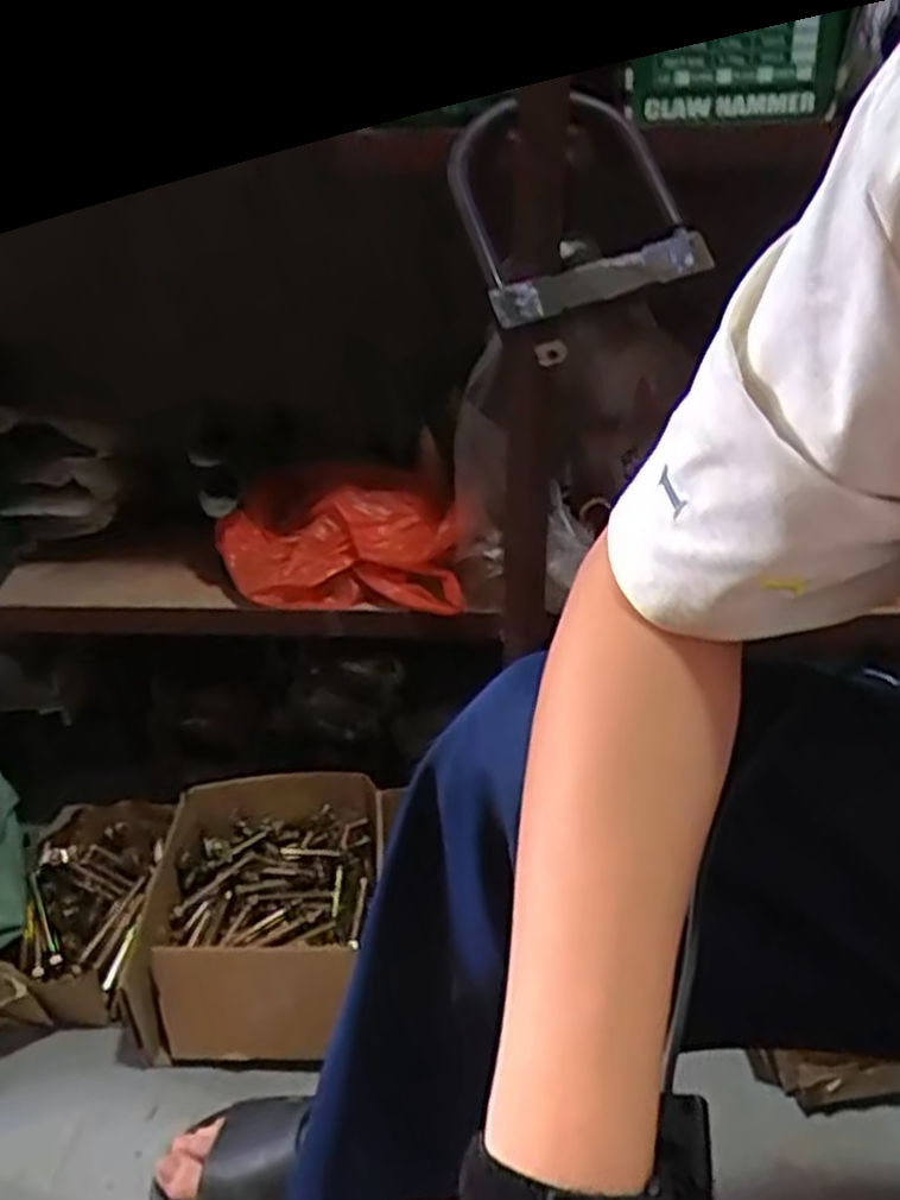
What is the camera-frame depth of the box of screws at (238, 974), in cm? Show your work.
Edges: (296, 772), (215, 1064)
Physical span parallel to the image plane: about 29.6 cm
Apparent span = sqrt((296 - 215)^2 + (1064 - 772)^2) = 303 px
Focal length: about 930 px
Depth = focal length * physical span / apparent span = 930 * 29.6 / 303 = 90.9 cm
